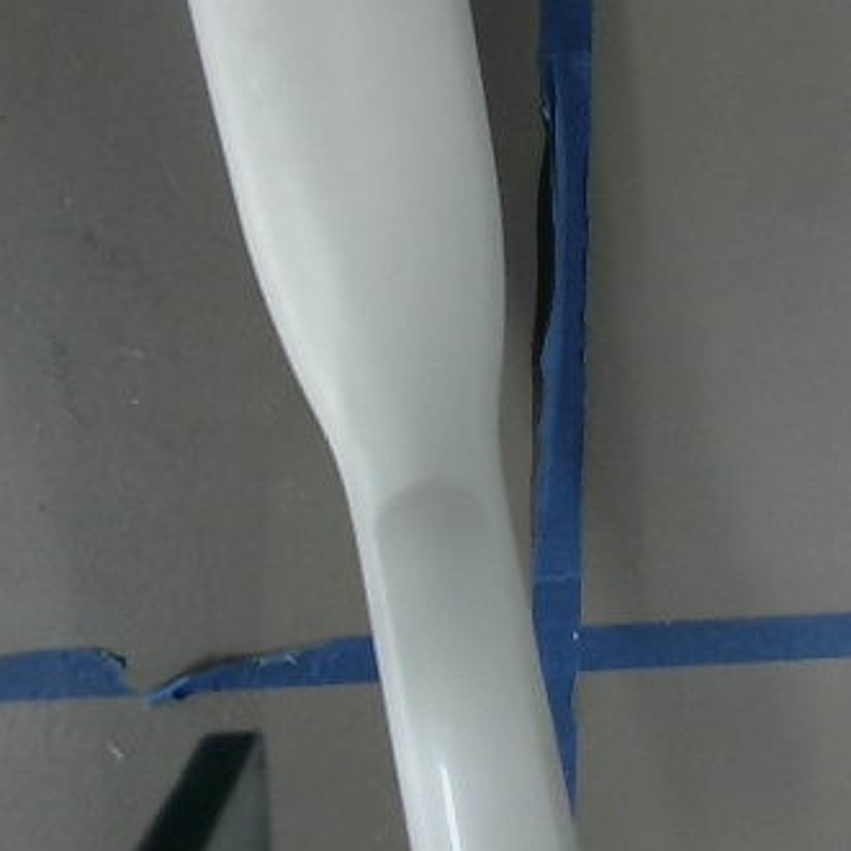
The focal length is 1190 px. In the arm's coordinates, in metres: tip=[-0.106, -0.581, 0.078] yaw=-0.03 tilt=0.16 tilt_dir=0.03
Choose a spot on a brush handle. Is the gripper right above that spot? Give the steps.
Brush handle: at (353, 219)
Spot straight below the gripper: (534, 584)
Offset right in the picture ≈ -0.034 m
Offset up in the picture ≈ 0.073 m
Picture right, in the arm's axes = (cos(yaw), sin(yaw)) = (cos(-0.03), sin(-0.03)) = (1.000, -0.030)
Picture up, in the arm's axes = (-sin(yaw), cos(yaw)) = (0.030, 1.000)
Move = offset right × picture right + offset up × picture up = -0.034 × (1.000, -0.030) + 0.073 × (0.030, 1.000) = (-0.032, 0.074) m
New position = tip + move = (-0.106, -0.581) + (-0.032, 0.074) = (-0.138, -0.507) m
Length of the move = √((-0.032)² + 0.074²) = 0.081 m
Lined up (within 0.02 m)? 0.081 ≥ 0.02, so no
